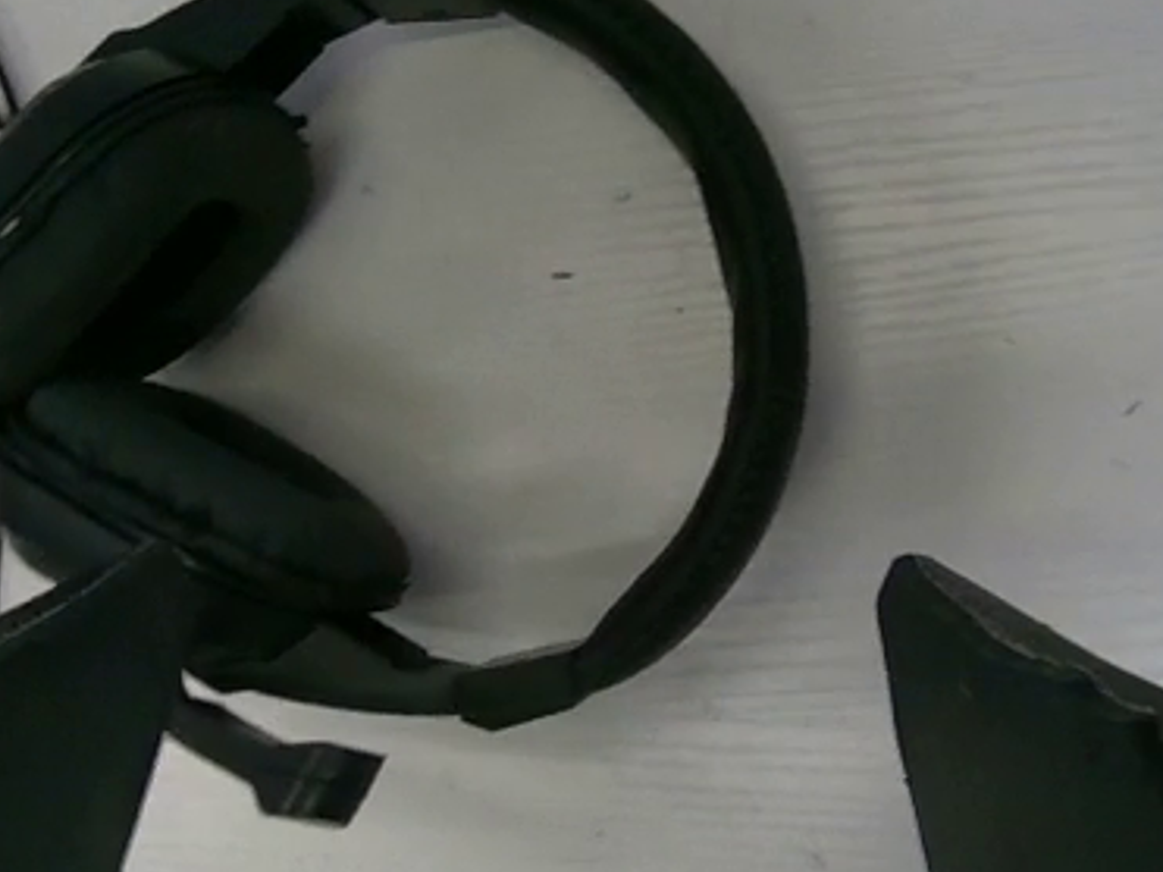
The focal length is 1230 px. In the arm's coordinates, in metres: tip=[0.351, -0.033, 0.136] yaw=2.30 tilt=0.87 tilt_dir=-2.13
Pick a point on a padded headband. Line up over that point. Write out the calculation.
Padded headband: pixel (274, 20)
Where the gripper would land: (703, 504)
Gap right in the image ≈ -0.087 m
Gap up in the image ≈ 0.096 m
Image right, in the arm's axes = (cos(yaw), sin(yaw)) = (cos(2.30), sin(2.30)) = (-0.666, 0.746)
Image up, in the arm's axes = (-sin(yaw), cos(yaw)) = (-0.746, -0.666)
Move = gap right * image right + gap up * image up = -0.087 * (-0.666, 0.746) + 0.096 * (-0.746, -0.666) = (-0.014, -0.129) m
New position = tip + move = (0.351, -0.033) + (-0.014, -0.129) = (0.337, -0.162) m
Distance to move = sqrt((-0.014)^2 + (-0.129)^2) = 0.130 m
Lined up before the move (within 0.02 m)? 0.130 >= 0.02, so no
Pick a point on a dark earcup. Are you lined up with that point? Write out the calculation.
Dark earcup: pixel (105, 465)
Where the gripper would land: (703, 504)
Gap right in the image ≈ -0.107 m
Gap up in the image ≈ 0.007 m
Image right, in the arm's axes = (cos(yaw), sin(yaw)) = (cos(2.30), sin(2.30)) = (-0.666, 0.746)
Image up, in the arm's axes = (-sin(yaw), cos(yaw)) = (-0.746, -0.666)
Move = gap right * image right + gap up * image up = -0.107 * (-0.666, 0.746) + 0.007 * (-0.746, -0.666) = (0.066, -0.084) m
New position = tip + move = (0.351, -0.033) + (0.066, -0.084) = (0.417, -0.117) m
Distance to move = sqrt(0.066^2 + (-0.084)^2) = 0.107 m
Lined up (within 0.02 m)? 0.107 >= 0.02, so no
